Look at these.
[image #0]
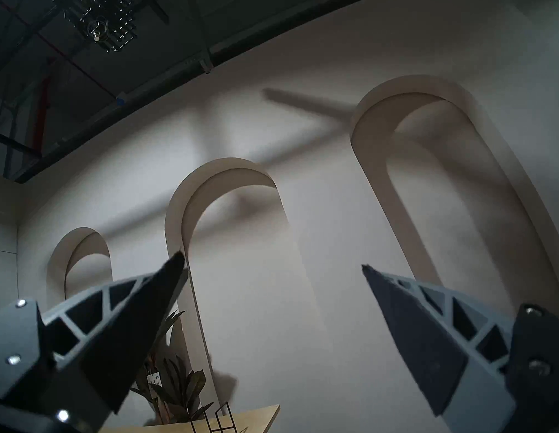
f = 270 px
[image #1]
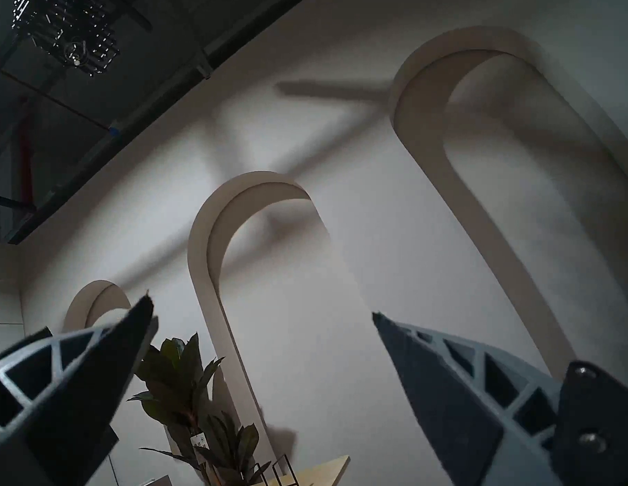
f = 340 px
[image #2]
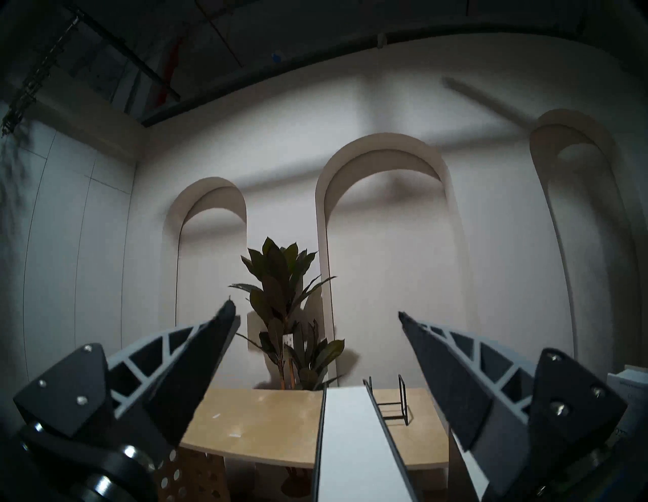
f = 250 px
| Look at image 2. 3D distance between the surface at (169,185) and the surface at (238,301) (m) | 1.12 |
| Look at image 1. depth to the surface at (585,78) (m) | 1.29 |
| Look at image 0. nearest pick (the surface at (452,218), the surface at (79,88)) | surface at (452,218) |
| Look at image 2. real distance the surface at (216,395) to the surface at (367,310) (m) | 0.94 |
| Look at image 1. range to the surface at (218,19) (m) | 3.39 |
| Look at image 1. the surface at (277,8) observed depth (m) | 1.95 |
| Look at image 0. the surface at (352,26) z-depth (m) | 1.72 |
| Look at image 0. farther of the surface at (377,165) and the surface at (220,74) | surface at (220,74) |
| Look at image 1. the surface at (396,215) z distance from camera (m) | 1.48 |
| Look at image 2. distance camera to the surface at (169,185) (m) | 1.91 |
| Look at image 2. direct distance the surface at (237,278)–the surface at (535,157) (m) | 2.19 |
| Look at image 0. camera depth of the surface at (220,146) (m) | 1.76 |
